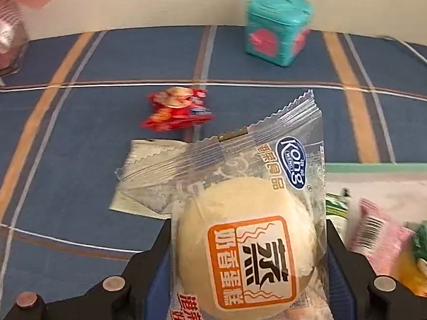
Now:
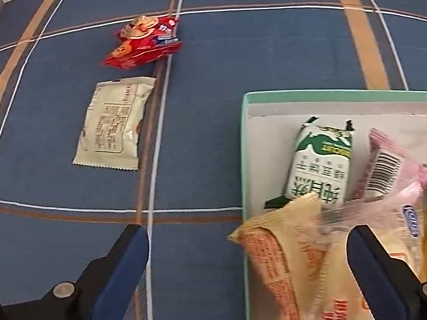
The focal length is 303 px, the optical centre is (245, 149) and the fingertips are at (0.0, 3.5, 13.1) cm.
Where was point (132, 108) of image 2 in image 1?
[166, 167]
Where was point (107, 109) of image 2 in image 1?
[144, 166]
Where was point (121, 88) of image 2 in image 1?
[156, 148]
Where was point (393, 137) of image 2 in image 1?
[380, 203]
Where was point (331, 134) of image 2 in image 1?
[330, 199]
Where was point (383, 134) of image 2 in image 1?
[371, 202]
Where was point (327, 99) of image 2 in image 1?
[328, 171]
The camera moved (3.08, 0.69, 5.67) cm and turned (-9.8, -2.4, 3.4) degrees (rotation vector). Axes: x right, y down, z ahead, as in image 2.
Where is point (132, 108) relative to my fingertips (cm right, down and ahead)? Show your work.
In image 1: (166, 167)
Lens distortion: too large to triangulate
Depth by eye ≈ 24.4 cm
Right of the camera ≈ -9.7 cm
Down from the camera ≈ -3.5 cm
From the fingertips = (right, down, depth) − fingertips = (-9.7, -3.5, 24.4) − (0.0, 3.5, 13.1) = (-9.7, -7.0, 11.3) cm
Between the fingers? no
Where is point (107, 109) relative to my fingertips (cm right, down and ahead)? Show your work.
In image 1: (144, 166)
Lens distortion: too large to triangulate
Depth by eye ≈ 24.3 cm
Right of the camera ≈ -12.0 cm
Down from the camera ≈ -3.4 cm
From the fingertips = (right, down, depth) − fingertips = (-12.0, -3.4, 24.3) − (0.0, 3.5, 13.1) = (-12.0, -6.9, 11.2) cm
Between the fingers? no
